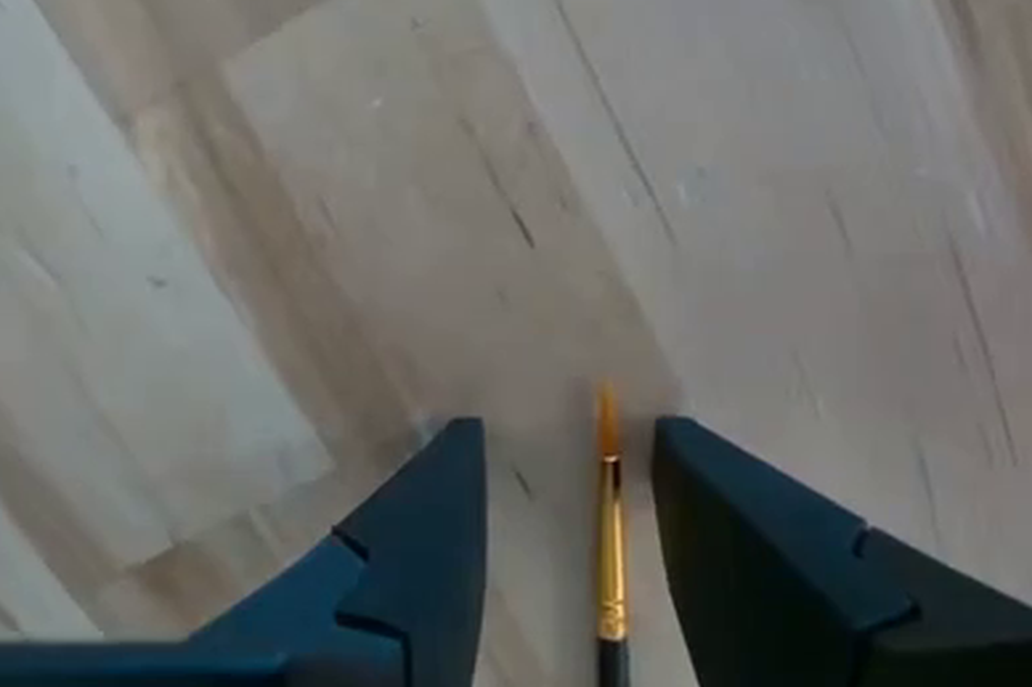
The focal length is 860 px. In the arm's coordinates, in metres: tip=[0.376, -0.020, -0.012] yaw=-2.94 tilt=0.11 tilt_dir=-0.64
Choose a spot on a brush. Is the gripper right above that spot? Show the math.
Brush: pixel (611, 568)
Spot straight below the gripper: (586, 442)
Offset right in the picture ≈ 0.003 m
Offset up in the picture ≈ -0.019 m
Picture right, in the arm's axes = (cos(yaw), sin(yaw)) = (cos(-2.94), sin(-2.94)) = (-0.980, -0.200)
Picture up, in the arm's axes = (-sin(yaw), cos(yaw)) = (0.200, -0.980)
Move = offset right * picture right + offset up * picture up = 0.003 * (-0.980, -0.200) + (-0.019) * (0.200, -0.980) = (-0.007, 0.018) m
New position = tip + move = (0.376, -0.020) + (-0.007, 0.018) = (0.369, -0.002) m
Distance to move = sqrt((-0.007)^2 + 0.018^2) = 0.019 m
Lined up (within 0.02 m)? 0.019 < 0.02, so yes
